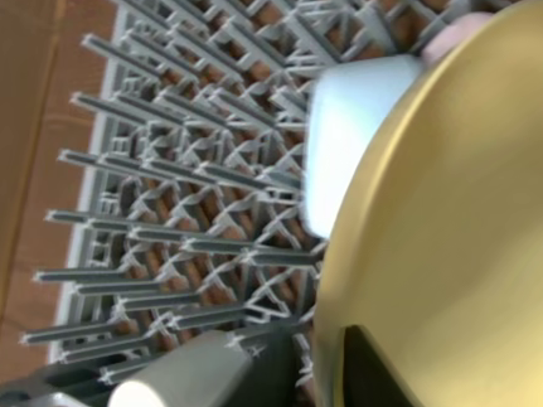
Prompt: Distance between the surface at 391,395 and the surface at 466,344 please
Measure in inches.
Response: 4.0 in

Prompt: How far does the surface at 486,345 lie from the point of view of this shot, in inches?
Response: 5.9 in

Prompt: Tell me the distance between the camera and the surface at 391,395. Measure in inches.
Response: 2.4 in

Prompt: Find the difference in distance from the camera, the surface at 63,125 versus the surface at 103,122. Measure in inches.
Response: 3.7 in

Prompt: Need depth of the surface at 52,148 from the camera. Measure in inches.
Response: 22.0 in

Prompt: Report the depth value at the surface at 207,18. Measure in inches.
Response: 16.5 in

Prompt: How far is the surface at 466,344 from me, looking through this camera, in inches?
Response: 5.7 in

